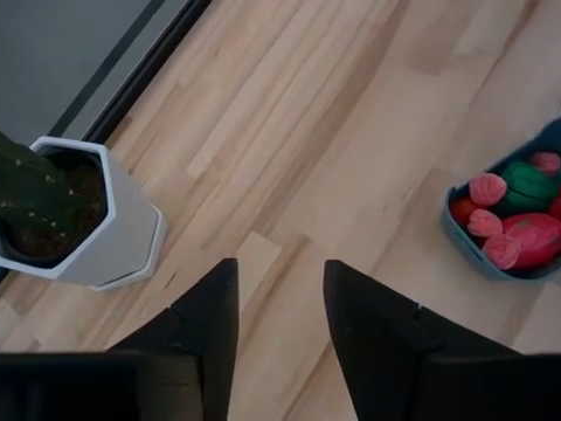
Prompt: Approach-axis distance from fingertips to the little pink-red toy near (486,185), please.
Response: 24.1 centimetres

Prompt: The little pink-red toy near (486,185) sits on which side of the fingers, left or right?
Response: right

